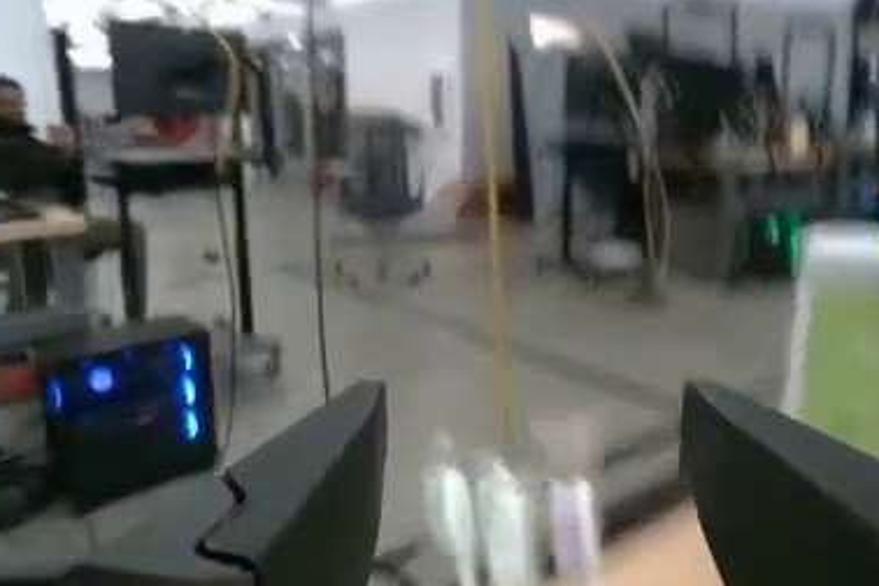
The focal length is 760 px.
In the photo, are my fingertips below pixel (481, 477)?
No.
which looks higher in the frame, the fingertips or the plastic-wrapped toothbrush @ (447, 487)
In the frame, the fingertips appear higher than the plastic-wrapped toothbrush @ (447, 487).
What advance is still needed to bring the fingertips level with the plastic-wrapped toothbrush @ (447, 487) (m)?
It's 0.150 metres.
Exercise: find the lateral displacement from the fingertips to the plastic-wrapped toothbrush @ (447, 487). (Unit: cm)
I'd say 1.6 centimetres to the left.
